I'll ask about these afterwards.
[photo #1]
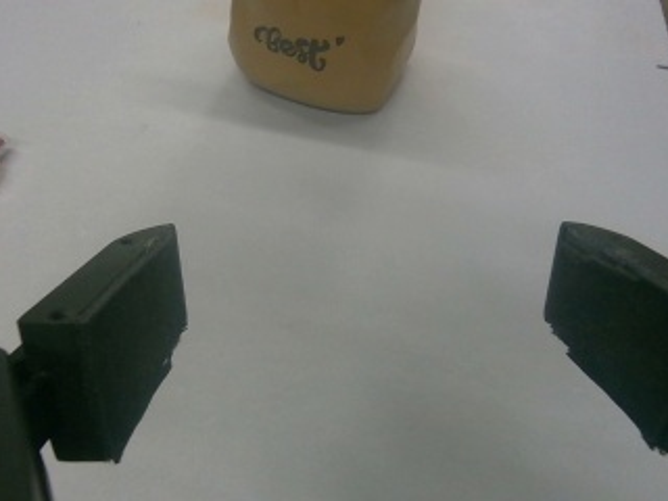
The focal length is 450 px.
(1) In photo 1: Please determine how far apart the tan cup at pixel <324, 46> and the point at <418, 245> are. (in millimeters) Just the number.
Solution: 85
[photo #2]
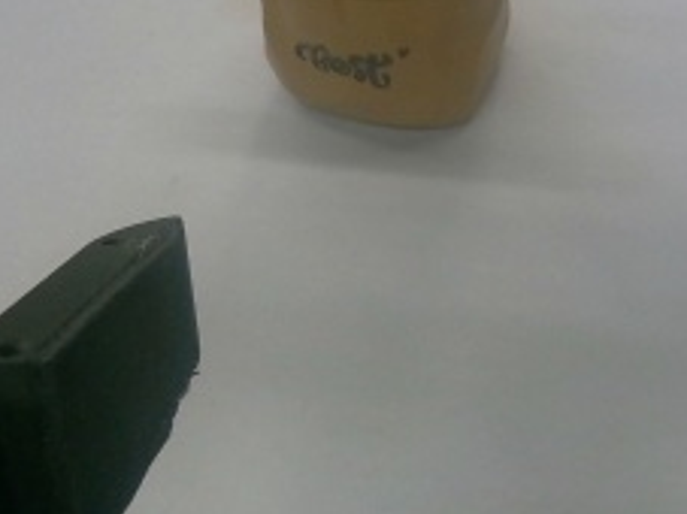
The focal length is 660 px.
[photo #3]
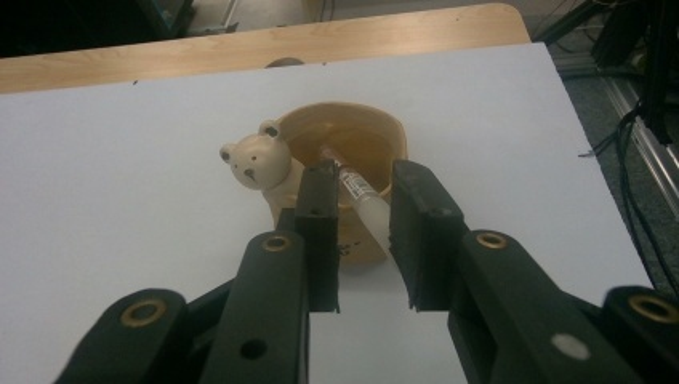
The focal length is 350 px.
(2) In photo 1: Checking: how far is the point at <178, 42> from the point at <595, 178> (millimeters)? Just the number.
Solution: 211
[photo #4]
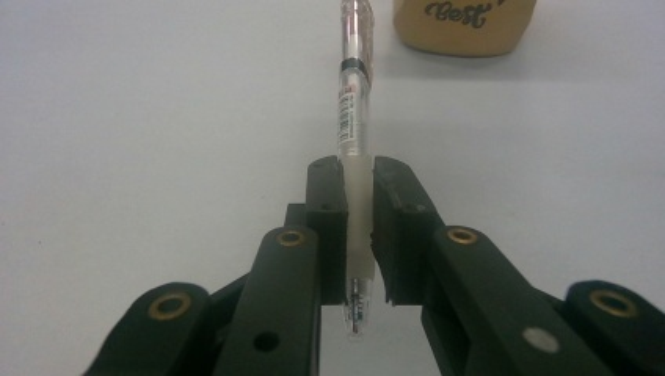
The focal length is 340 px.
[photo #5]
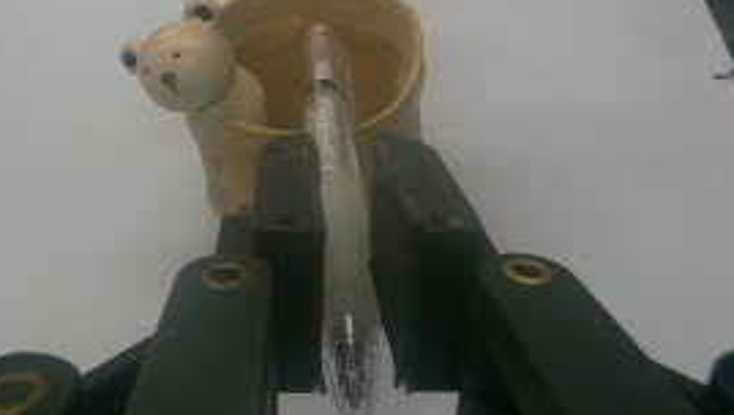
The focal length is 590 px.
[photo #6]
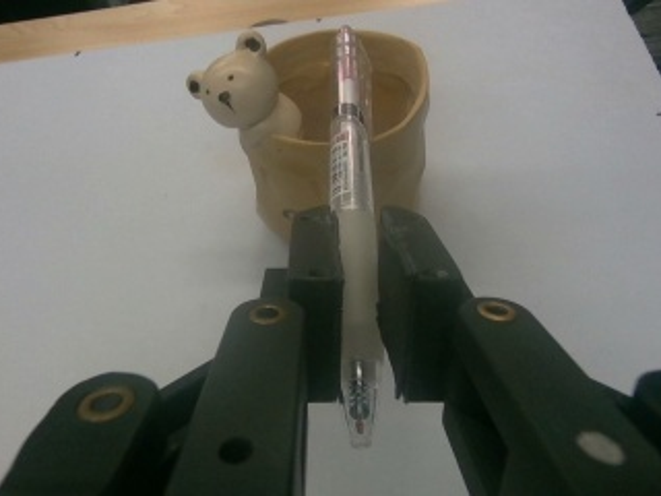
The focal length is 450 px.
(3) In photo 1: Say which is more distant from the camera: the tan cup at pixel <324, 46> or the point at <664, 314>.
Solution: tan cup at pixel <324, 46>
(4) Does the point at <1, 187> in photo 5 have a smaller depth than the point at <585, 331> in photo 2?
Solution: No.
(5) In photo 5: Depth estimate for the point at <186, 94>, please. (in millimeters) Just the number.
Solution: 157
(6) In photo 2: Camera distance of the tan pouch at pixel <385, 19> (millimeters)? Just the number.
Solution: 185
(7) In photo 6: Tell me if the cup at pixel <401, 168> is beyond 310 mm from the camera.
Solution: No.
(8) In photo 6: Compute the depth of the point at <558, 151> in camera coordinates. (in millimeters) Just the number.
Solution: 237
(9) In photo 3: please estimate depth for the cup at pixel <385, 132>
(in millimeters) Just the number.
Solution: 188
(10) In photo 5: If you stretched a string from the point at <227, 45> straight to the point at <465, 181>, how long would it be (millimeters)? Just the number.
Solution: 120
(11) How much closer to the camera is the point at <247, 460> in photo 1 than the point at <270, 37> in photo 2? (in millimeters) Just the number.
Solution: 91
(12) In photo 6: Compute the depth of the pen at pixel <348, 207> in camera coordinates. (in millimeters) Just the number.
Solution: 105
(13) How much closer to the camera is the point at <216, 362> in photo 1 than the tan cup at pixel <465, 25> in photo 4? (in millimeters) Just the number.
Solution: 42
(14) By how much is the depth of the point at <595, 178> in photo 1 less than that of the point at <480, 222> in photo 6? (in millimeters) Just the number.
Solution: 31
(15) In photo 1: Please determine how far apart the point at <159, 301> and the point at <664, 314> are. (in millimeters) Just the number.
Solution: 86
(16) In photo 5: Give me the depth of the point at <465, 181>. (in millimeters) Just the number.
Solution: 246
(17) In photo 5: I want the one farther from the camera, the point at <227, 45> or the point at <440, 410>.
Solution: point at <440, 410>
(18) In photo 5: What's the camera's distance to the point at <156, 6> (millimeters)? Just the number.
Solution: 318
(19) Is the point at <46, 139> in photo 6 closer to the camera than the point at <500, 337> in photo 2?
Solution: No.
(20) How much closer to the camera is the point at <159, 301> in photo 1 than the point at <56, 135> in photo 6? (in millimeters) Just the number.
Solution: 226
